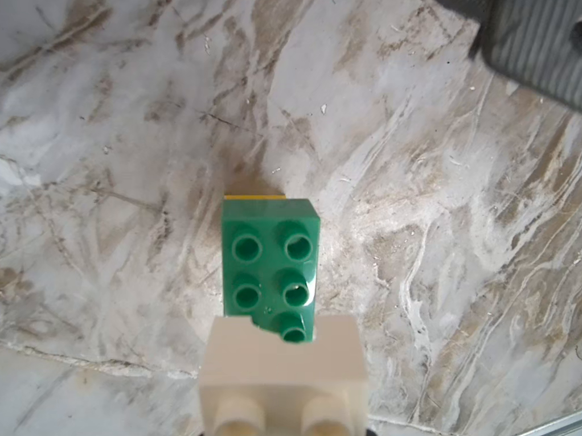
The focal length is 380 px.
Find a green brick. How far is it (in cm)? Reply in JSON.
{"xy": [270, 229], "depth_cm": 12.1}
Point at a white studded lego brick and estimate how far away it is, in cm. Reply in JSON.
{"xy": [281, 393], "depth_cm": 6.9}
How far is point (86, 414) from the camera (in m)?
0.23
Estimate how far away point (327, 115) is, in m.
0.19
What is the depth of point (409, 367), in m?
0.25
